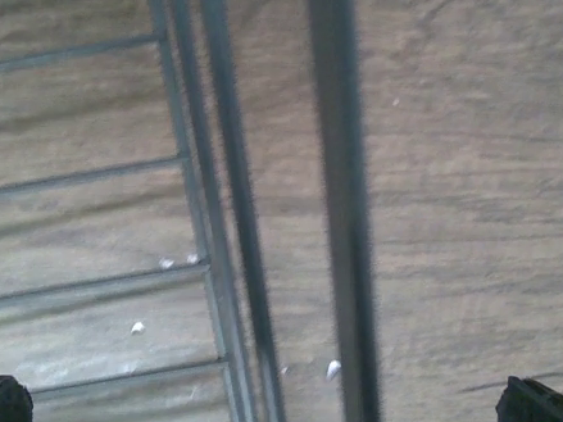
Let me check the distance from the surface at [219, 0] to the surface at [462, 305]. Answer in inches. 5.1 inches
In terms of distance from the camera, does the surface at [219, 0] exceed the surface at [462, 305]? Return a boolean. false
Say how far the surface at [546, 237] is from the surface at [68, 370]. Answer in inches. 6.7 inches
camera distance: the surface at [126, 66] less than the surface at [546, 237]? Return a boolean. true
